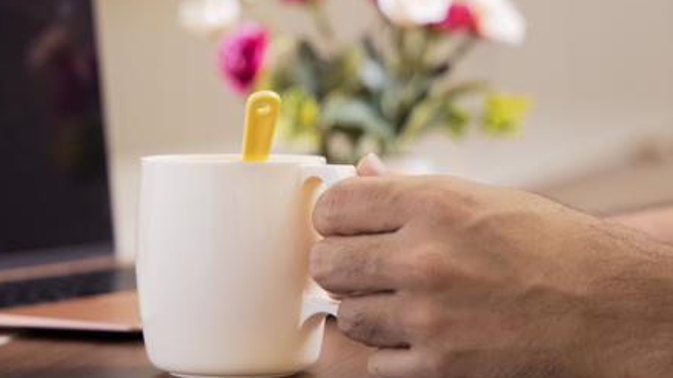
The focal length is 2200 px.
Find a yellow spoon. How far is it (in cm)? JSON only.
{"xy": [260, 125], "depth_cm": 95.0}
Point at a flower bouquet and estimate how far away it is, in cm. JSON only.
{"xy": [374, 62], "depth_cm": 179.2}
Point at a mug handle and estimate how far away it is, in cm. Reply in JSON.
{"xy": [320, 295], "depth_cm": 94.9}
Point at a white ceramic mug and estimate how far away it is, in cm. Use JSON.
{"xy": [231, 265], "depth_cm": 92.8}
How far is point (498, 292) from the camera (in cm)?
90.7
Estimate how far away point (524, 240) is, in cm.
91.9
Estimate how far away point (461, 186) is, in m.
0.931
